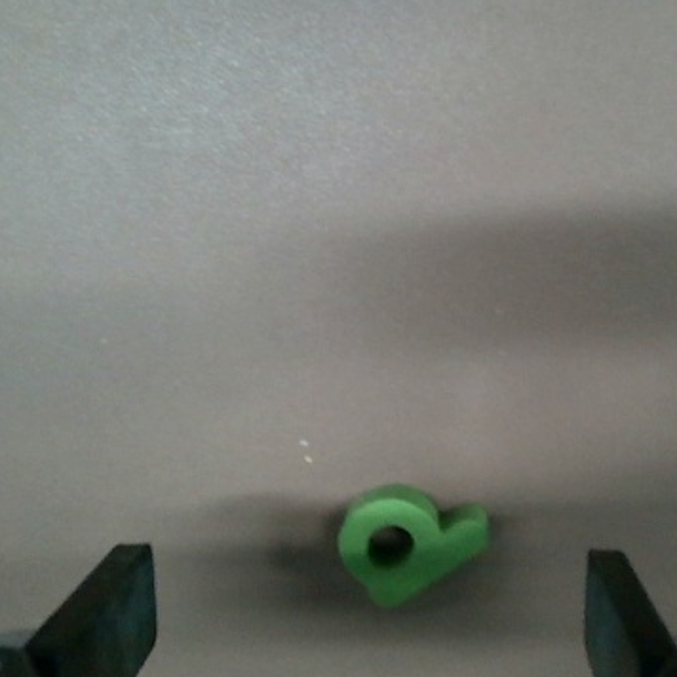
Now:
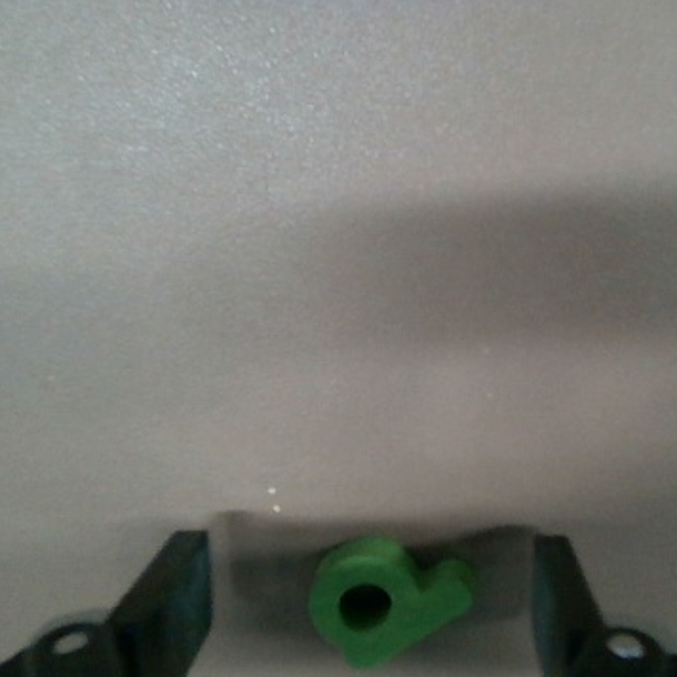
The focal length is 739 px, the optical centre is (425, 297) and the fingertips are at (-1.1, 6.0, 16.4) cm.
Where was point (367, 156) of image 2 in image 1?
[392, 139]
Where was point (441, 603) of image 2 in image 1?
[460, 542]
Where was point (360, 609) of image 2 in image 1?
[385, 549]
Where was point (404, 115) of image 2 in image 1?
[423, 97]
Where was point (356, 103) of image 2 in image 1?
[381, 89]
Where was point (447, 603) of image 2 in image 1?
[467, 542]
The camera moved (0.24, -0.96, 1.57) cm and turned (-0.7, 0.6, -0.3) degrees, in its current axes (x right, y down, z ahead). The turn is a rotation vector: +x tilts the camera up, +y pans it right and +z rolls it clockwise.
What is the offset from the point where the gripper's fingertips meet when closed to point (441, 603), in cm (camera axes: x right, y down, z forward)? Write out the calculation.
Same point in image 1: (460, 542)
Lens distortion: small
Without the rotation = (460, 542) rotated by (0.7, -0.6, 0.3) degrees = (451, 532)
Parallax in y = 532 - 603 = -71 px
Pixels from centre = 532 - 297 = 235 px
Depth = (focal length · move down - pixels from centre · move ahead) / parallax = (739 · (-0.96) - 235 · 1.57) / (-71) = (-709.44 - 368.95) / (-71) = -1078.39 / (-71) = 15.2 cm
Right of the camera = (x - centre x) · depth / focal length = (441 - 425) · 15.2 / 739 = 0.3 cm
Down from the camera = (y - centre y) · depth / focal length = (603 - 297) · 15.2 / 739 = 6.3 cm
Offset = (right, down, depth) - fingertips = (0.3, 6.3, 15.2) - (-1.1, 6.0, 16.4) = (1.4, 0.3, -1.2) cm
Between the fingers? yes
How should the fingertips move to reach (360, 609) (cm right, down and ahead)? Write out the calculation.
Same point in image 1: (385, 549)
Lens distortion: small
Without the rotation = (385, 549) rotated by (0.7, -0.6, 0.3) degrees = (376, 539)
Parallax in y = 539 - 609 = -70 px
Pixels from centre = 539 - 297 = 242 px
Depth = (focal length · move down - pixels from centre · move ahead) / parallax = (739 · (-0.96) - 242 · 1.57) / (-70) = (-709.44 - 379.94) / (-70) = -1089.38 / (-70) = 15.6 cm
Right of the camera = (x - centre x) · depth / focal length = (360 - 425) · 15.6 / 739 = -1.4 cm
Down from the camera = (y - centre y) · depth / focal length = (609 - 297) · 15.6 / 739 = 6.6 cm
Offset = (right, down, depth) - fingertips = (-1.4, 6.6, 15.6) - (-1.1, 6.0, 16.4) = (-0.3, 0.6, -0.8) cm
Between the fingers? yes
